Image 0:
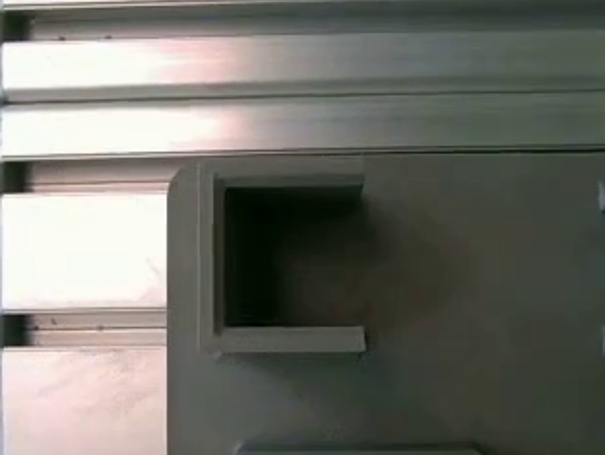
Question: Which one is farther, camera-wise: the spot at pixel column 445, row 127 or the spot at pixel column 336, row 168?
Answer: the spot at pixel column 445, row 127

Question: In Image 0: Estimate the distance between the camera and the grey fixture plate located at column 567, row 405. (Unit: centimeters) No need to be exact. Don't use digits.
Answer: nineteen centimetres

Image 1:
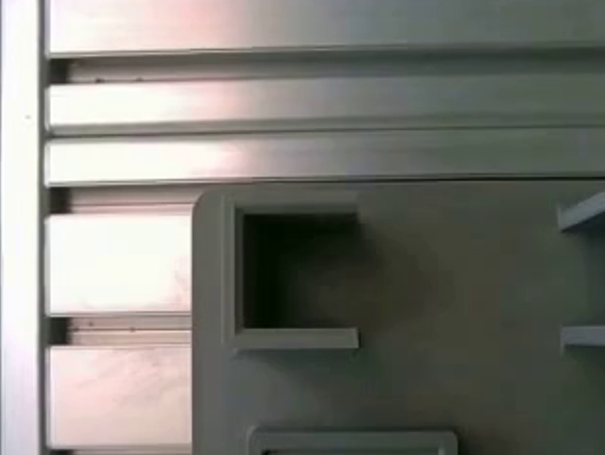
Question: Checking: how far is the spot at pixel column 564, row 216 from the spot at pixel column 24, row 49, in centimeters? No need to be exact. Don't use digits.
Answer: seventeen centimetres

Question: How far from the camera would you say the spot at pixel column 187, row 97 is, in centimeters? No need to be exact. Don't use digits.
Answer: twenty-four centimetres

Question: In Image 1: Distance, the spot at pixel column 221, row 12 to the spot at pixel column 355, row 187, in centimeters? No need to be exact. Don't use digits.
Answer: seven centimetres

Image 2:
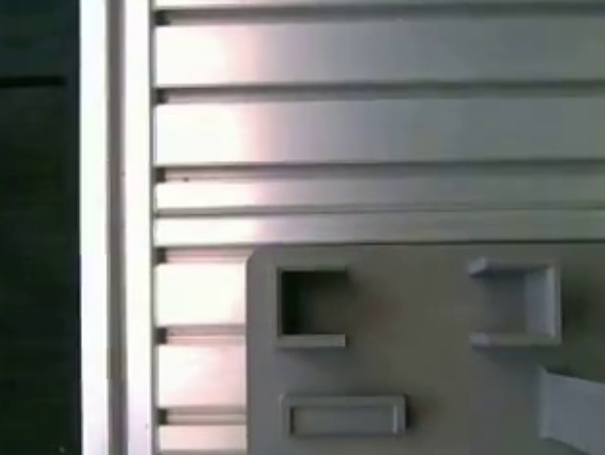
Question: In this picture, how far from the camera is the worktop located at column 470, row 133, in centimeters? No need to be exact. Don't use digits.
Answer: thirty-nine centimetres

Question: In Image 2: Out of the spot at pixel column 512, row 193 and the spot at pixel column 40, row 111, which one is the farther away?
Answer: the spot at pixel column 40, row 111

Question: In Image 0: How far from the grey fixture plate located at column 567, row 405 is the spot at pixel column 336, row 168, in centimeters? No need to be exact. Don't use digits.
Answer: nine centimetres

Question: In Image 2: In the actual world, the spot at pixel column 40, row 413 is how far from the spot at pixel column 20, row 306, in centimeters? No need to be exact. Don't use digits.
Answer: seventeen centimetres

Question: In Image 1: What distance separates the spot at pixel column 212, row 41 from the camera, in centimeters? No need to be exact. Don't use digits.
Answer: twenty-four centimetres

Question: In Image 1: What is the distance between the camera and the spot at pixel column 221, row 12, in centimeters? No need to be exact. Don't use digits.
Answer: twenty-four centimetres

